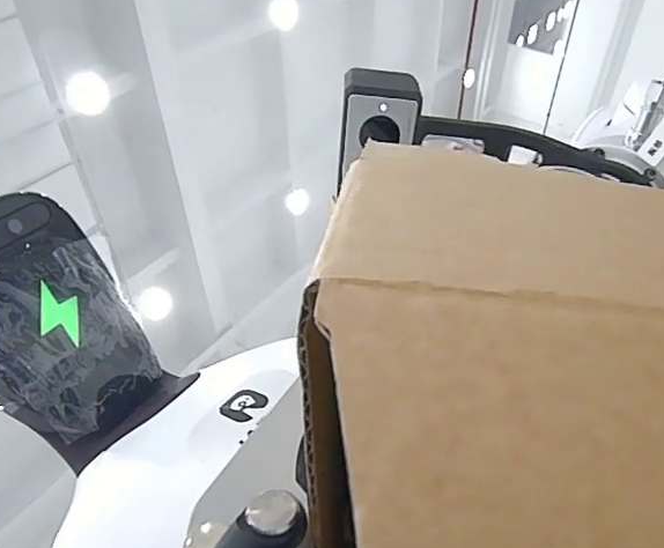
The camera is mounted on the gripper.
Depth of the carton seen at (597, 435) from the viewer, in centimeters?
6.6 cm

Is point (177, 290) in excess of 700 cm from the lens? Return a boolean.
False

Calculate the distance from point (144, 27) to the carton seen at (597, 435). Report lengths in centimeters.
423.8 cm

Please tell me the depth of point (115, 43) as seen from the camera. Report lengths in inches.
155.6 in

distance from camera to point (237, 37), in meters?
4.357 m

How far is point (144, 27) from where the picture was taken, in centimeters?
383.5 cm

